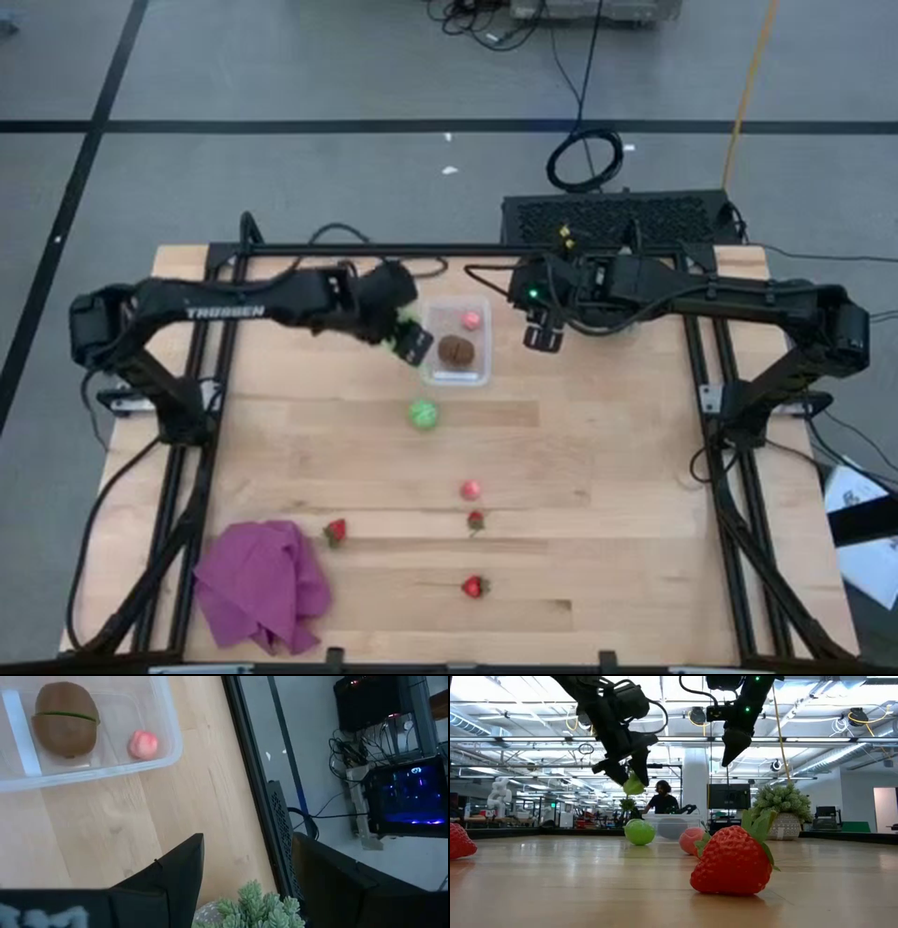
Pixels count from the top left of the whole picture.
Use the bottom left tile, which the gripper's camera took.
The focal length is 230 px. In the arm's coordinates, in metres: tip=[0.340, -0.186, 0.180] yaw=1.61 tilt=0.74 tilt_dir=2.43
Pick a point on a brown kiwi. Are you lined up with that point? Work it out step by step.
Brown kiwi: at (66, 726)
Going straight down, the gripper lands at: (150, 840)
Offset right in the picture ≈ -0.088 m
Offset up in the picture ≈ 0.096 m
Picture right, in the arm's axes = (cos(yaw), sin(yaw)) = (cos(1.61), sin(1.61)) = (-0.039, 0.999)
Picture up, in the arm's axes = (-sin(yaw), cos(yaw)) = (-0.999, -0.039)
Move = offset right * picture right + offset up * picture up = -0.088 * (-0.039, 0.999) + 0.096 * (-0.999, -0.039) = (-0.092, -0.092) m
New position = tip + move = (0.340, -0.186) + (-0.092, -0.092) = (0.248, -0.278) m
Length of the move = sqrt((-0.092)^2 + (-0.092)^2) = 0.130 m
Lined up (within 0.02 m)? 0.130 >= 0.02, so no
